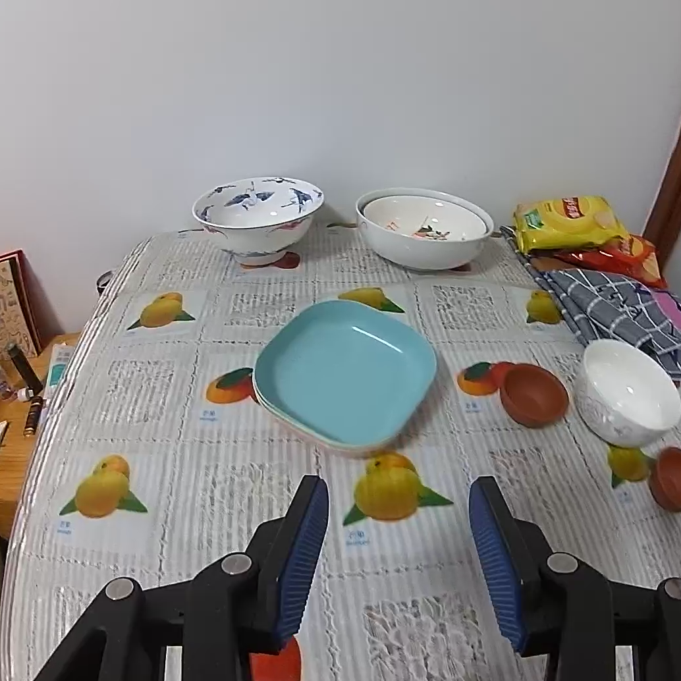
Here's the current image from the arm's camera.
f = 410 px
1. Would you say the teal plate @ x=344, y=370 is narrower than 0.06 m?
no
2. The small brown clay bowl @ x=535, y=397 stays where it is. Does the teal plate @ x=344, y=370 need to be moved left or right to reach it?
right
